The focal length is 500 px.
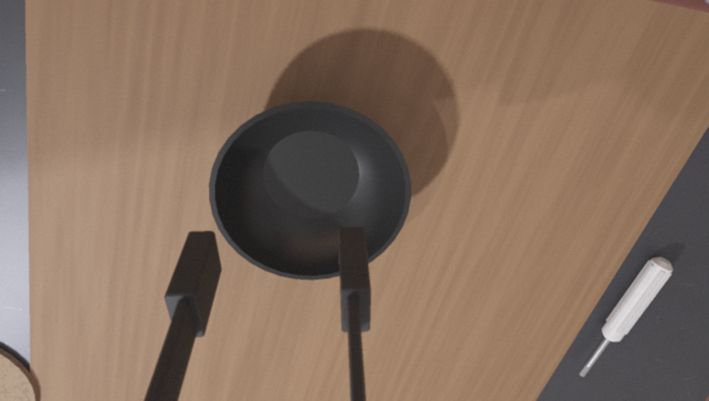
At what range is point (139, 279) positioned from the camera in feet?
1.032

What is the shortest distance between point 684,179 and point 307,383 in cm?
28.6

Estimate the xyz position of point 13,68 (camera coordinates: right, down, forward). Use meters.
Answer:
(-0.169, -0.066, 0.250)

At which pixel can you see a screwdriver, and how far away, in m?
(632, 304), 0.342 m

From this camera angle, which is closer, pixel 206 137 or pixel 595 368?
pixel 206 137

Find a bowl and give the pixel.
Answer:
(308, 188)

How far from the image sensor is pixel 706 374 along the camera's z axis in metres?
0.400

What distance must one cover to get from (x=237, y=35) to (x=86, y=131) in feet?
0.318

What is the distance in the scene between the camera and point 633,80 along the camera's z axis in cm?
27.8

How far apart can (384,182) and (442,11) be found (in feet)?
0.306

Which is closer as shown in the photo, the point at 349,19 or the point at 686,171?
the point at 349,19

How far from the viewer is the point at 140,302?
0.323m

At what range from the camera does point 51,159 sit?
0.897ft

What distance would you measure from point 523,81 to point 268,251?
0.169m

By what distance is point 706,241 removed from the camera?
33.6cm

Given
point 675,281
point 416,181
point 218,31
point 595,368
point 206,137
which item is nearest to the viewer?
point 218,31

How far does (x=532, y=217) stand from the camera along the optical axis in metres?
0.316

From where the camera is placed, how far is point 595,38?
265 millimetres

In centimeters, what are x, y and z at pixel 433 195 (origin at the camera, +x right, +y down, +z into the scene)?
(4.7, -0.3, 30.2)
